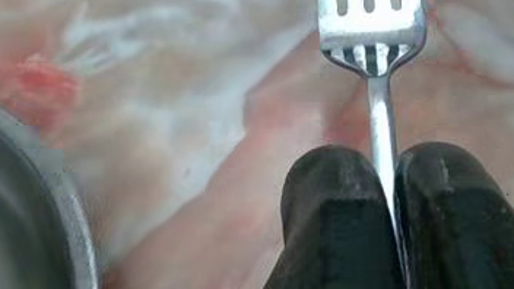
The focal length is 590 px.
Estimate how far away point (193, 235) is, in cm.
19.0
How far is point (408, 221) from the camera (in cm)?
8.0
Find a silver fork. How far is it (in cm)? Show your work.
Location: (365, 41)
Endpoints: (321, 45), (424, 41)
Size in pixels = sqrt((424 - 321)**2 + (45 - 41)**2) = 103 px
True size ~ 2.3 cm
Depth = focal length * true size / size in pixels = 590 * 2.3 / 103 = 13.2 cm
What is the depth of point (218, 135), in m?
0.215
